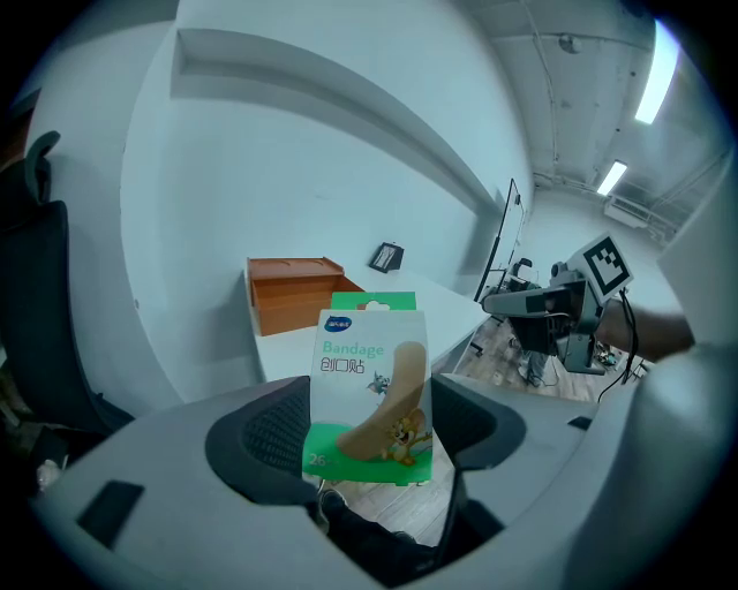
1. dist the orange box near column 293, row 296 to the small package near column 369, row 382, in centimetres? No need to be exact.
43
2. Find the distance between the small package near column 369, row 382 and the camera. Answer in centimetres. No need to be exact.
9
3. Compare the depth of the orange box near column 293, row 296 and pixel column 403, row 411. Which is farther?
orange box near column 293, row 296
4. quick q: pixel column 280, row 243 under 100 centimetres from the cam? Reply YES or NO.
YES.
